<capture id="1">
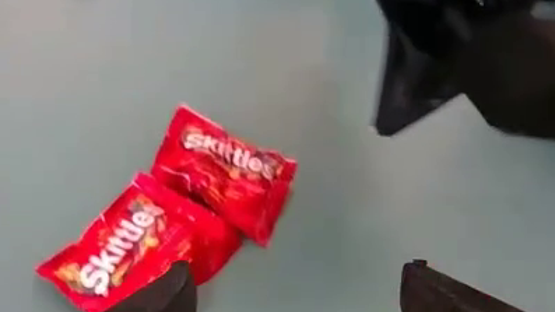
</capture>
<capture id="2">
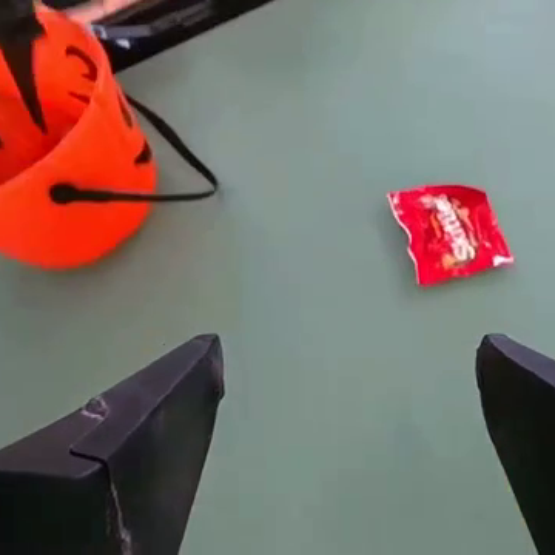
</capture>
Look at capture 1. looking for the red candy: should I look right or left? Left
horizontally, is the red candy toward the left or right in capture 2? Right
